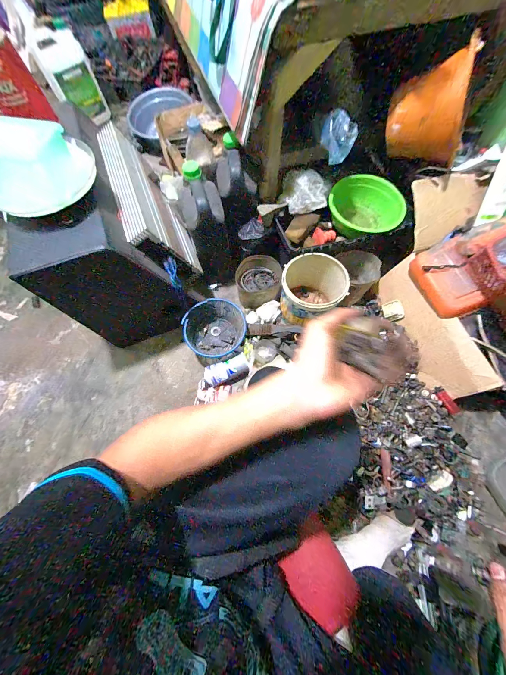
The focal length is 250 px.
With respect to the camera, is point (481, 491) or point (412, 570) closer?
point (412, 570)

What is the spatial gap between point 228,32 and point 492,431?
47.13 inches

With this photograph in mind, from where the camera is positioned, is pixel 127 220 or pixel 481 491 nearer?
pixel 127 220

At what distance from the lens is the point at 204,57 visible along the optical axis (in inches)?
26.10

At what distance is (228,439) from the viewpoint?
265 mm

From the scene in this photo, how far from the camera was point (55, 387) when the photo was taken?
2.580 ft

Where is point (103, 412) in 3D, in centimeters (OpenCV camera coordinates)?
(-44.9, 22.4, 74.9)

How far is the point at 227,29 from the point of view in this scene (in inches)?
21.66

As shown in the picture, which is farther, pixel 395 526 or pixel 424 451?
pixel 424 451

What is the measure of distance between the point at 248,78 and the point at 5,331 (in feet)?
3.43

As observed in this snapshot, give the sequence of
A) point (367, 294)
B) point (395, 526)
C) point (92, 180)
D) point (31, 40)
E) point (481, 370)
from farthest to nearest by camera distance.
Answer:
point (31, 40), point (367, 294), point (481, 370), point (395, 526), point (92, 180)

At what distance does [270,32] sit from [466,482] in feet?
3.56

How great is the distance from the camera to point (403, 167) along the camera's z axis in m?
0.73

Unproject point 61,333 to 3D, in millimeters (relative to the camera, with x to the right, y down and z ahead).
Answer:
(-639, -12, 833)

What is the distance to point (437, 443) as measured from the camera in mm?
657

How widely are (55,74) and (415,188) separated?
1.39 m

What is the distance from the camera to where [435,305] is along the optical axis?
688 millimetres

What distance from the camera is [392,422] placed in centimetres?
68.2

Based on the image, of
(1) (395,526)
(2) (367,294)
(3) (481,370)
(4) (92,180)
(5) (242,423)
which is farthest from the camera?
(2) (367,294)

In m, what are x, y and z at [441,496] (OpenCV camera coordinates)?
(0.463, 0.390, 0.612)

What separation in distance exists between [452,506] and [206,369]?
71.9 cm

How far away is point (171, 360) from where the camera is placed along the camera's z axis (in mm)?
793

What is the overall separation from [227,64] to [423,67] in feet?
1.49
